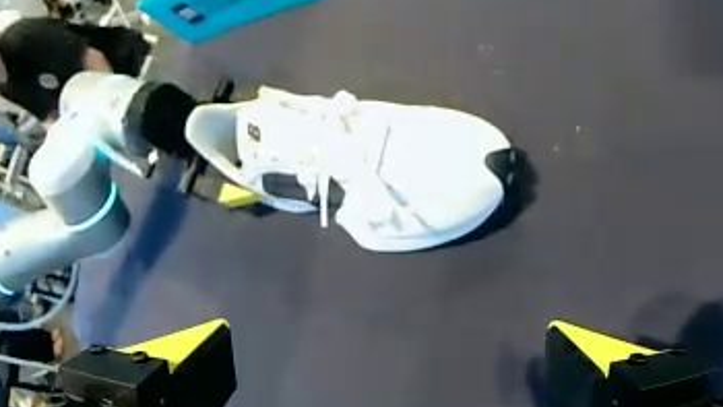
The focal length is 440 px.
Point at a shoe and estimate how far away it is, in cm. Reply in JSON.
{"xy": [410, 178], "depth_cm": 28.1}
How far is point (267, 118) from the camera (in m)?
0.32
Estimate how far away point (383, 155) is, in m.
0.29
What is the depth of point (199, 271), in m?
0.49
